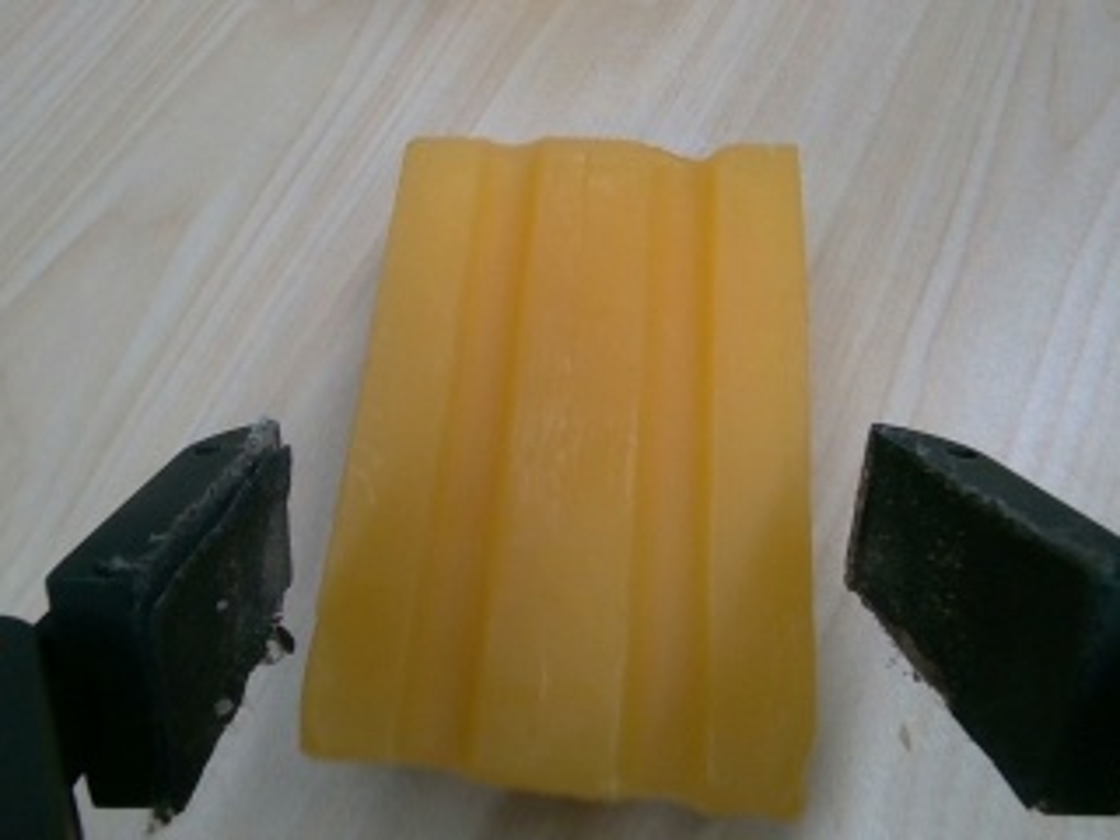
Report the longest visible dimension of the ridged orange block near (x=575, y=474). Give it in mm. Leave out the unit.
104
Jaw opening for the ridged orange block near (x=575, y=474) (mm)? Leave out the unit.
69
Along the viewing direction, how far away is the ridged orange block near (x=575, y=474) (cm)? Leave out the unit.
11.3
